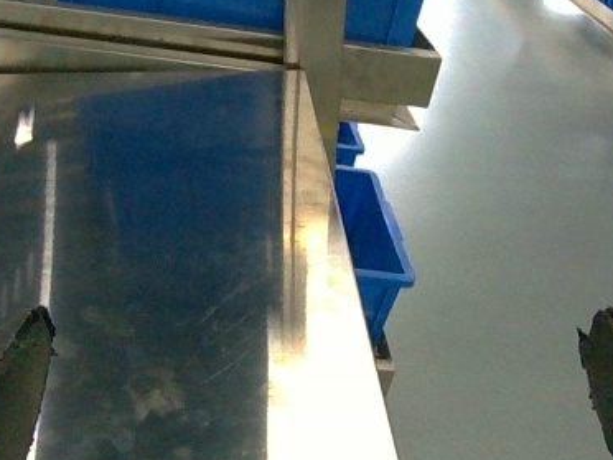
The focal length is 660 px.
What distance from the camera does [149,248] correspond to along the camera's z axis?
45.8 centimetres

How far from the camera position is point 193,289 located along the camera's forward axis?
425 millimetres

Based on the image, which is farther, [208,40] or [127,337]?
[208,40]

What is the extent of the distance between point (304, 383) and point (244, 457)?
2.23 inches

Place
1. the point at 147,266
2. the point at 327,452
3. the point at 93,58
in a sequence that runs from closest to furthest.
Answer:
the point at 327,452
the point at 147,266
the point at 93,58

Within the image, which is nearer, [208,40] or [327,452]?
[327,452]

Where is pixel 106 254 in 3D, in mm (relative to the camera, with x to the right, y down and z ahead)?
(-139, 17, 450)

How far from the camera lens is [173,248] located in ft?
1.509

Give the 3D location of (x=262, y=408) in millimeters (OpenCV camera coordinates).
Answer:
(-23, 92, 349)

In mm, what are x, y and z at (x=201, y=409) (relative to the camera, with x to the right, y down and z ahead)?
(-55, 92, 345)

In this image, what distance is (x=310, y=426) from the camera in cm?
34.2

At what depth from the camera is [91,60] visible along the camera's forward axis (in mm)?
734

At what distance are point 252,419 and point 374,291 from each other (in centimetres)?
78.7

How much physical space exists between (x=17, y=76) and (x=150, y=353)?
0.471 m

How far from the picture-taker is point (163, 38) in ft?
2.478

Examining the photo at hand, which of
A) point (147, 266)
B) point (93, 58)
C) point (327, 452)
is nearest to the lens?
point (327, 452)

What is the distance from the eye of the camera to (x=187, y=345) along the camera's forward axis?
38.3 centimetres

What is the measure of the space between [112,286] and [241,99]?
1.027 feet

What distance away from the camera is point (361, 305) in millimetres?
422

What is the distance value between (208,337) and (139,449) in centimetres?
8.3

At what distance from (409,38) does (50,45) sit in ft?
1.430

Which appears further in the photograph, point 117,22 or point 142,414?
point 117,22

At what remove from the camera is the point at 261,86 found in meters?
0.710
